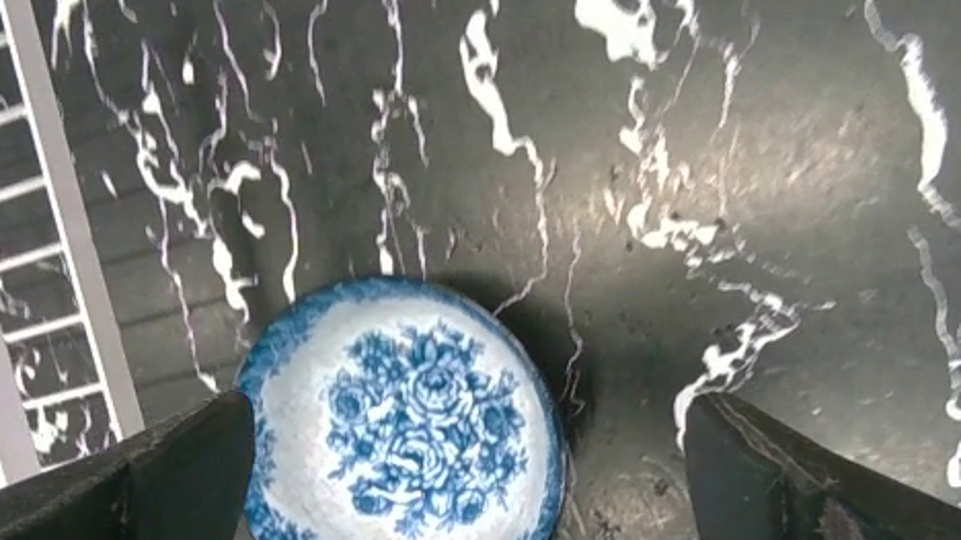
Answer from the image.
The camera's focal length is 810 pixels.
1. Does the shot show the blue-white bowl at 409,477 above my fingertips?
no
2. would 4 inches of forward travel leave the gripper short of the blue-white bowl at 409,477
no
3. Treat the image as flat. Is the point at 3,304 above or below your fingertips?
above
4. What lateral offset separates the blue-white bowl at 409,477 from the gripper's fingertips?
30 millimetres left
